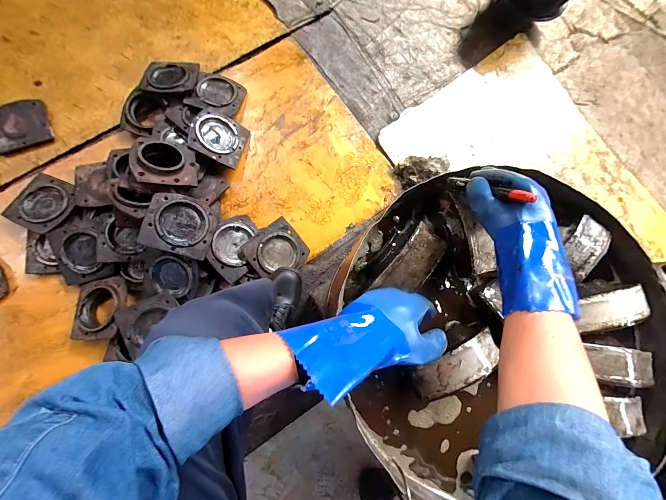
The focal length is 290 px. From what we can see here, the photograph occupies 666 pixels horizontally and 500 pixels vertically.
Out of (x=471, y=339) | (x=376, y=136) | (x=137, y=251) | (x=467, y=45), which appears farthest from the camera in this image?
(x=467, y=45)

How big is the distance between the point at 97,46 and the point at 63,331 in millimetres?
1056

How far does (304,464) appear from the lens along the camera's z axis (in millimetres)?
775

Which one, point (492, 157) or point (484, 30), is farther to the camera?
point (484, 30)

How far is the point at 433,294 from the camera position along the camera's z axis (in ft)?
1.70

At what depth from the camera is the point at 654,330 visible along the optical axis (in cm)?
49.2

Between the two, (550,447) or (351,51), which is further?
(351,51)

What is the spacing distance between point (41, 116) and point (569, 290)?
1735 mm

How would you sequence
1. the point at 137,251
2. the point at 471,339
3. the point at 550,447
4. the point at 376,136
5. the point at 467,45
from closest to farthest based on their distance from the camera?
the point at 550,447
the point at 471,339
the point at 137,251
the point at 376,136
the point at 467,45

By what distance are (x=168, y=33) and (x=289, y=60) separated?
469 millimetres

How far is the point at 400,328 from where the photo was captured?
0.32m

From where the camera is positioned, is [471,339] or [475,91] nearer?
[471,339]

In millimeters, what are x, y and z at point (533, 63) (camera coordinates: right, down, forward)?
(728, -677, 1037)

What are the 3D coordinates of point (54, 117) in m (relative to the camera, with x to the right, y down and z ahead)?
(-1.083, -0.514, 1.110)

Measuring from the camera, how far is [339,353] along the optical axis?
0.28 metres

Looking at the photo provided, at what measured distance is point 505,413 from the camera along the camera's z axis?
25.6 cm

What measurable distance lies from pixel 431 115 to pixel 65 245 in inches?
50.19

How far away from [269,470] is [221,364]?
0.70m

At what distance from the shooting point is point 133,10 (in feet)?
3.58

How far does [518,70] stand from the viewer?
103.2cm

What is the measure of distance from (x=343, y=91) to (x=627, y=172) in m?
1.02

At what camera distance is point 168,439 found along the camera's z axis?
23.4 cm

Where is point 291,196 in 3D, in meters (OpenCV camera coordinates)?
(-0.131, -0.171, 0.911)
